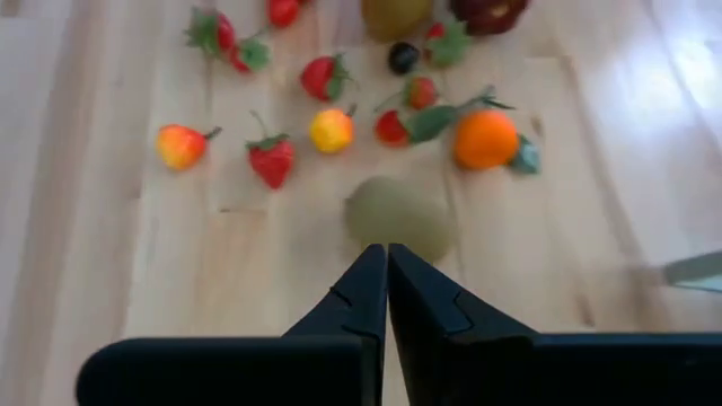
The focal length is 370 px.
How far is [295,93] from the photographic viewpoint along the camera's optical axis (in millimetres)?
294

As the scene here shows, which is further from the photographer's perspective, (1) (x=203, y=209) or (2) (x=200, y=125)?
(2) (x=200, y=125)

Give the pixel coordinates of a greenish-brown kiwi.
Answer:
[402,220]

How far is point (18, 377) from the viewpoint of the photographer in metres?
0.220

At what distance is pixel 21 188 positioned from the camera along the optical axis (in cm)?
25.8

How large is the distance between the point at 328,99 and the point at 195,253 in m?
0.148

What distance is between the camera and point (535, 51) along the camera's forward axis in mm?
319

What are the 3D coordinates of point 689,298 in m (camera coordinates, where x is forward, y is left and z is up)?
(0.254, -0.232, -0.067)

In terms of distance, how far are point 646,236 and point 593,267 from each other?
5.1 centimetres

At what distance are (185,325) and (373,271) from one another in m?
0.198

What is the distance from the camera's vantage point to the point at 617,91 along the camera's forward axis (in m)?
0.309

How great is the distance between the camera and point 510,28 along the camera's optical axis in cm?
30.3

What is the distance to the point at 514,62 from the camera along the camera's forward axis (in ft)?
1.028

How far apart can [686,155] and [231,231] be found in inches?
14.09

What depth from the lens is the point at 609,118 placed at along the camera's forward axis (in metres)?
0.299

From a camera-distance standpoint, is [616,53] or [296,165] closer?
[296,165]

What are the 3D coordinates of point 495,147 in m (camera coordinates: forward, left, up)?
(0.249, -0.094, 0.037)

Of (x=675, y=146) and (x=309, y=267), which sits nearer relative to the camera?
(x=309, y=267)
